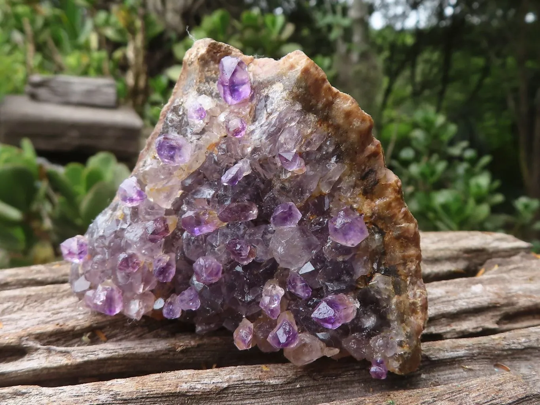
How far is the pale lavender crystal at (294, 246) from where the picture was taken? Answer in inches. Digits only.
6.9
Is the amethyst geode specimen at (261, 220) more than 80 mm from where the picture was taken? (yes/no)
yes
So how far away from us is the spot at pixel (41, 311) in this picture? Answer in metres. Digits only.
0.205
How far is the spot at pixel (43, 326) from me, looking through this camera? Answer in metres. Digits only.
0.195
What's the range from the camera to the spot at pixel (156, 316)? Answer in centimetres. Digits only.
19.9
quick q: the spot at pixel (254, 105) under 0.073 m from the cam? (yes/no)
no
